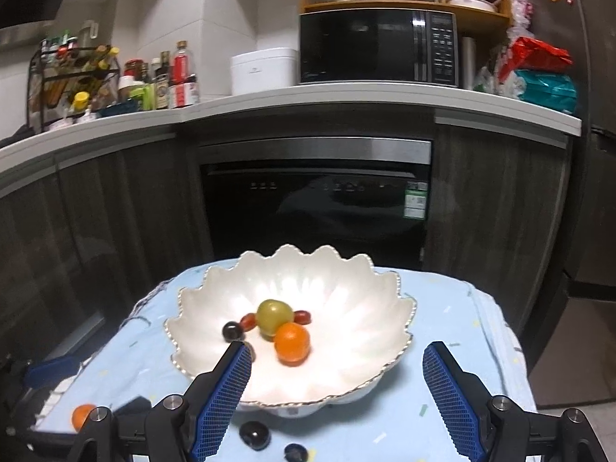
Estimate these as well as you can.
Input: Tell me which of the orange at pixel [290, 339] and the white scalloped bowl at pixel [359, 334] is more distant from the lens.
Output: white scalloped bowl
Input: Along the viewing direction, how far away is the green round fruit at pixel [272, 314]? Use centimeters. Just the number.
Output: 31.8
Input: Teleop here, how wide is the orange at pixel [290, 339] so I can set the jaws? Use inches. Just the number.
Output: 1.5
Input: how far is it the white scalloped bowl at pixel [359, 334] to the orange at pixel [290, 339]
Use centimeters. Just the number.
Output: 9.3
